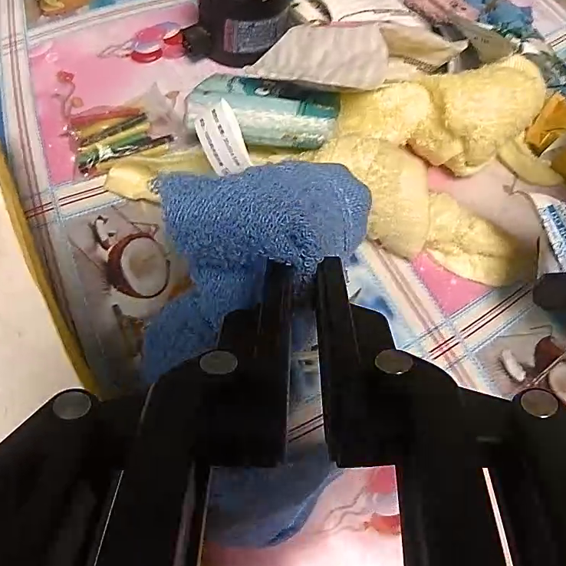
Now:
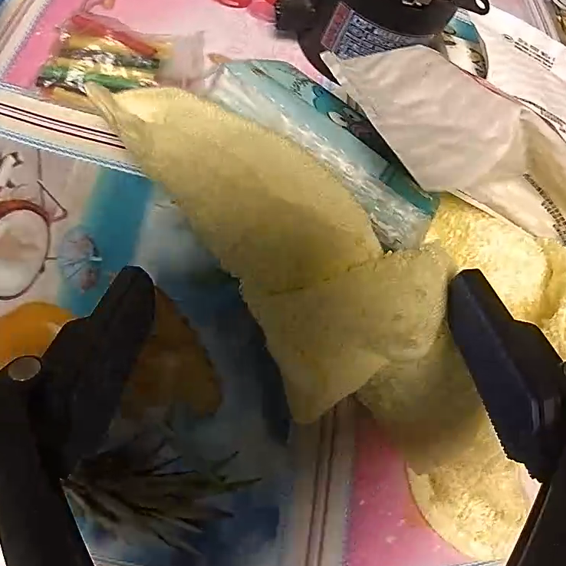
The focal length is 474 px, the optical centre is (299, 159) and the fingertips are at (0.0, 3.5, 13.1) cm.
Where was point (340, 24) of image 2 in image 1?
[232, 33]
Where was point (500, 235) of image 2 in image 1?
[393, 92]
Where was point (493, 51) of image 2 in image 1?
out of view
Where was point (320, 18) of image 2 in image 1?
[216, 36]
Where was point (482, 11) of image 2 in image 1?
out of view
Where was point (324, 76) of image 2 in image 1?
[239, 69]
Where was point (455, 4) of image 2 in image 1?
out of view
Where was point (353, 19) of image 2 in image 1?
[238, 25]
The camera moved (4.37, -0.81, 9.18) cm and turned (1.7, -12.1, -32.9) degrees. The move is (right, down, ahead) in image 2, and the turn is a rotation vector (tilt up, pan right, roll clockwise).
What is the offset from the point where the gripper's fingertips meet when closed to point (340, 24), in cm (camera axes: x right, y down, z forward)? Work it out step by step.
In image 1: (232, 33)
Lens distortion: small
Corrected for the turn = (232, 33) rotated by (-1.7, 12.1, 32.9) degrees = (403, 58)
Shift in x = 403 − 340 = 63 px
Pixels from centre = 403 − 299 = 104 px
Depth = (focal length × move right − pixels from centre × move ahead) / shift = (474 × 4.37 − 104 × 9.18) / 63 = (2071.38 − 954.72) / 63 = 1116.66 / 63 = 17.7 cm
Right of the camera ≈ 1.6 cm
Down from the camera ≈ -5.3 cm
From the fingertips = (right, down, depth) − fingertips = (1.6, -5.3, 17.7) − (0.0, 3.5, 13.1) = (1.6, -8.8, 4.6) cm
Between the fingers? no
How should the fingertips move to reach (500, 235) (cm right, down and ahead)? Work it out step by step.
In image 1: (393, 92)
Lens distortion: too large to triangulate
Depth by eye ≈ 14.4 cm
Right of the camera ≈ 6.6 cm
Down from the camera ≈ 2.5 cm
From the fingertips = (right, down, depth) − fingertips = (6.6, 2.5, 14.4) − (0.0, 3.5, 13.1) = (6.6, -1.0, 1.3) cm
Between the fingers? no
